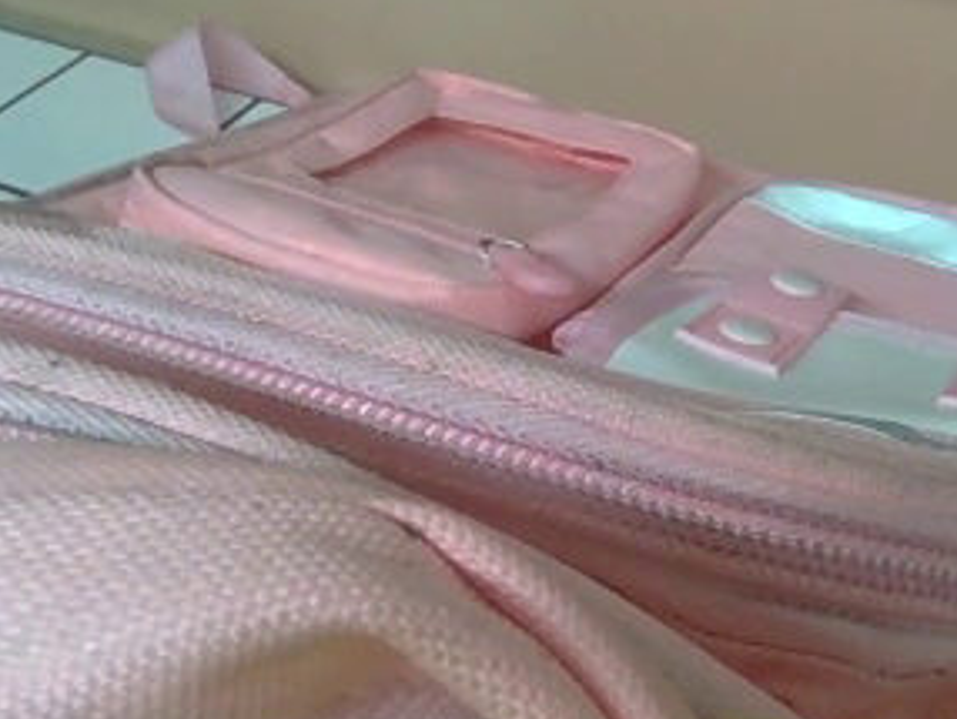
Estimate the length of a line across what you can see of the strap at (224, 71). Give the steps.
Actual size ≈ 5.4 cm
Edges: (152, 96), (270, 57)
Size in the image = sqrt((270 - 152)^2 + (96 - 57)^2) = 124 px
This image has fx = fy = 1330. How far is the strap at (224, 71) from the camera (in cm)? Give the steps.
Distance from the camera = focal length * actual size / size in the image = 1330 * 5.4 / 124 = 57.9 cm
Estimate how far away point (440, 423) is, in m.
0.10
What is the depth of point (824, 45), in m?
0.49
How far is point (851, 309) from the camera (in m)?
0.34
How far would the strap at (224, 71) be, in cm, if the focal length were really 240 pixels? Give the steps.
Distance from the camera = focal length * actual size / size in the image = 240 * 5.4 / 124 = 10.5 cm
